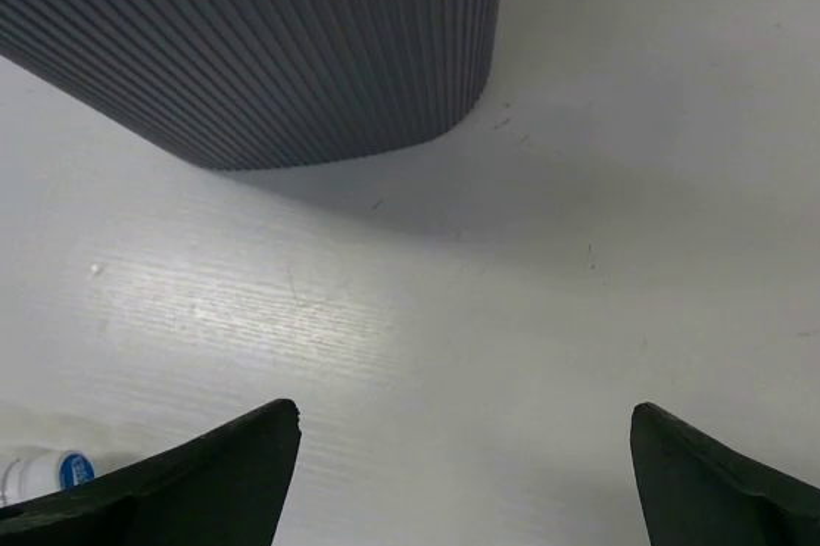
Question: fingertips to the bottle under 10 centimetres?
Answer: nope

